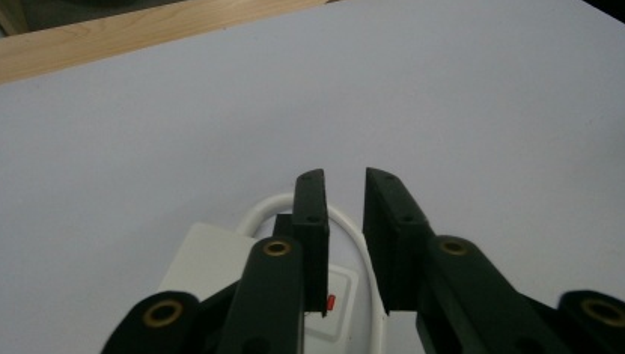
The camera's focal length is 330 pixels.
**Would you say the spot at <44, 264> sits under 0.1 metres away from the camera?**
No.

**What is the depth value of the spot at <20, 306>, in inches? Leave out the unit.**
6.0

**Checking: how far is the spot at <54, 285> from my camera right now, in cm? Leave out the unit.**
16.0

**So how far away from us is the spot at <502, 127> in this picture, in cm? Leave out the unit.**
24.9

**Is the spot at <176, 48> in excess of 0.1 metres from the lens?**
Yes.

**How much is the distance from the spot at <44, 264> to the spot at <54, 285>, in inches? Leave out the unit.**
0.6

